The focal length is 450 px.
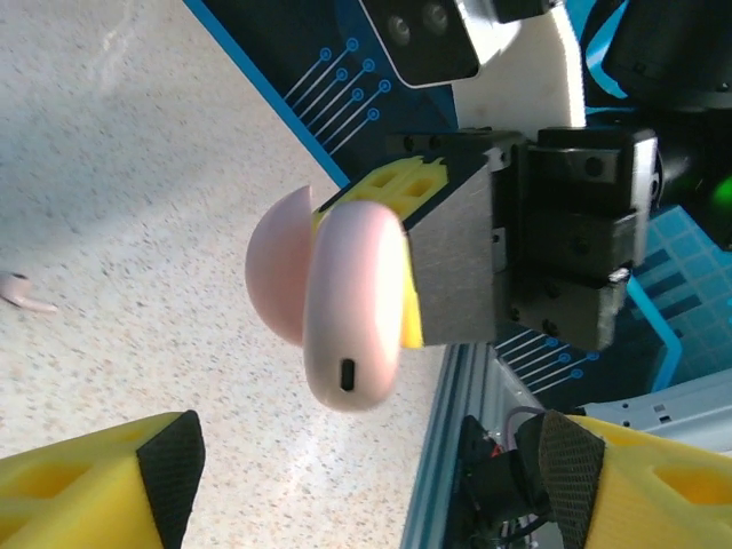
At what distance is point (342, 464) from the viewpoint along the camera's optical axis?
377 mm

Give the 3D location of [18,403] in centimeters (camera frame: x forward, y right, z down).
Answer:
(23.4, -18.4, 6.9)

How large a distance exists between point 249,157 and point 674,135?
0.438 m

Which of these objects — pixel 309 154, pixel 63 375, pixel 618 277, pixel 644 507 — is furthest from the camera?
pixel 309 154

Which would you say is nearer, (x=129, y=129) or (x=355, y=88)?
(x=129, y=129)

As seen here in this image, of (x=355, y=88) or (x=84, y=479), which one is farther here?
(x=355, y=88)

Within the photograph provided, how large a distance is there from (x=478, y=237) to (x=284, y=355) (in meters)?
0.297

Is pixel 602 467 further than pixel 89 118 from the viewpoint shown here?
No

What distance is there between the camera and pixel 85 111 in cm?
37.5

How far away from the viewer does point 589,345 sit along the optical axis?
140mm

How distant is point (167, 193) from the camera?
395 mm

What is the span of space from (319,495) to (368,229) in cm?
31.1

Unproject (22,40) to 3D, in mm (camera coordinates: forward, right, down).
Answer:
(365, -284, -193)

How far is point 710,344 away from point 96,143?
0.819 metres

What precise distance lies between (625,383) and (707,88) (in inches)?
26.66

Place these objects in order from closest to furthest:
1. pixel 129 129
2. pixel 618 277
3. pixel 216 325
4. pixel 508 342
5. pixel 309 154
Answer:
pixel 618 277 < pixel 216 325 < pixel 129 129 < pixel 309 154 < pixel 508 342

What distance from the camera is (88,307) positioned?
0.948ft

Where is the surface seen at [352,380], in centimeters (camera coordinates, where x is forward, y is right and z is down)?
(8.7, -0.3, 2.1)

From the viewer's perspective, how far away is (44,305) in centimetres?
26.5

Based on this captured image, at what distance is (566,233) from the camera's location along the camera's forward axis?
0.138 metres

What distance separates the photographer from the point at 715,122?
196 millimetres

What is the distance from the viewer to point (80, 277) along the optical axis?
295 millimetres

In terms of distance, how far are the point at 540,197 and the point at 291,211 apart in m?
0.087
